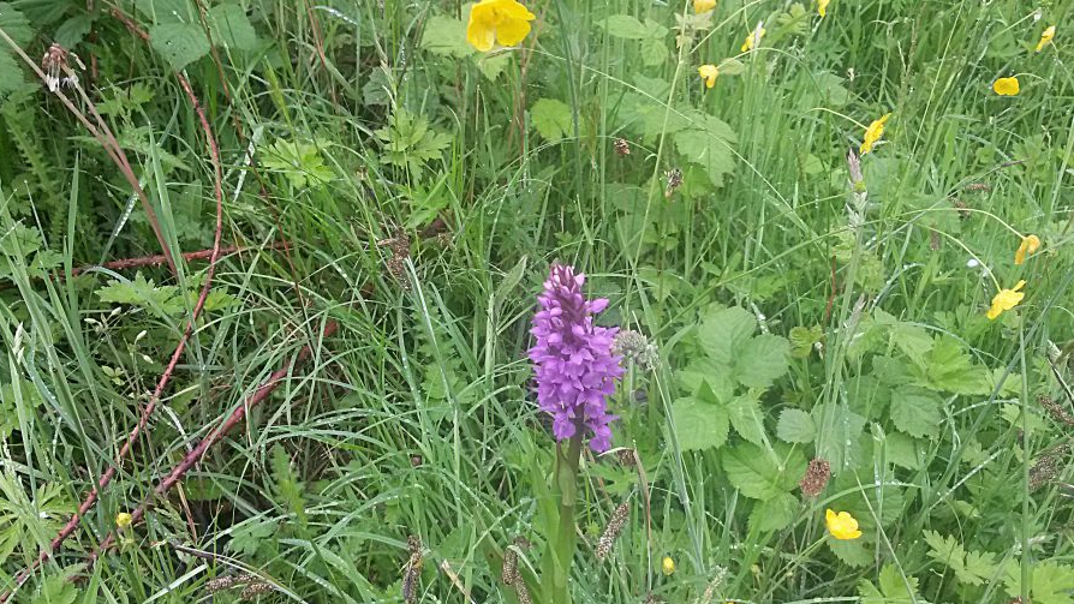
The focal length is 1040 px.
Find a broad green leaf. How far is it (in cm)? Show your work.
Pixel: (763, 471)
Edge pixels: (723, 467), (804, 473)
Size in pixels = sqrt((804 - 723)^2 + (473 - 467)^2) = 81 px
Physical size: about 3.9 cm
Distance = focal length * physical size / size in pixels = 1040 * 3.9 / 81 = 50.1 cm
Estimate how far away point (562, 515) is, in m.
0.417
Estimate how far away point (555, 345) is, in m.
0.401
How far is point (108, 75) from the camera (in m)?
0.685
